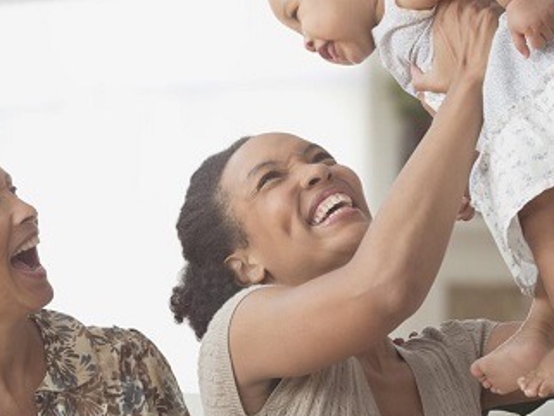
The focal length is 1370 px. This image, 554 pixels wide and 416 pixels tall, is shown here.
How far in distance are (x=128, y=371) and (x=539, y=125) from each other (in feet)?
2.34

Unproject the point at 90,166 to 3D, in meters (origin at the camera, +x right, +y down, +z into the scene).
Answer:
(-0.85, -0.19, 6.23)

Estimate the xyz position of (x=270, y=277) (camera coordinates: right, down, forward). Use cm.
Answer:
(-1, 9, 170)

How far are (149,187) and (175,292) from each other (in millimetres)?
4346

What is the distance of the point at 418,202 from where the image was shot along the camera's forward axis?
1.37m

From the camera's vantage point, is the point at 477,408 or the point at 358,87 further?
the point at 358,87

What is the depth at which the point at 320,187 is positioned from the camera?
1.65 metres

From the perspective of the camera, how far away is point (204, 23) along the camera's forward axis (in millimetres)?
6180

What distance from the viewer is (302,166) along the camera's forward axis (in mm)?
1677

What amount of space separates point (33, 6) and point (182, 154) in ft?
3.25

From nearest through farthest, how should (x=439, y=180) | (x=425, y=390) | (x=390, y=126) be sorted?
(x=439, y=180)
(x=425, y=390)
(x=390, y=126)

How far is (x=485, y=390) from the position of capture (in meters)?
1.78

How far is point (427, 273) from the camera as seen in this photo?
138cm

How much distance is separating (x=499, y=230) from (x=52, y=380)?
2.15 ft

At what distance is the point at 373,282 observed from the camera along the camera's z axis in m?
1.37

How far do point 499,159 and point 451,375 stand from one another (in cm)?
43

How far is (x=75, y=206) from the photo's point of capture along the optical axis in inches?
243

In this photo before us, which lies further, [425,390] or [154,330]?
[154,330]

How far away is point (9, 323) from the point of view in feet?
5.85

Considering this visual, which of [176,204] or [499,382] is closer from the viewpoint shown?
[499,382]

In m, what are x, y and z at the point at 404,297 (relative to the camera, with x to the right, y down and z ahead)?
(0.13, 0.09, 1.38)

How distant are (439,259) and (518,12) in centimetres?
26

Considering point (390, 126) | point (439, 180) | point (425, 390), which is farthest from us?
point (390, 126)
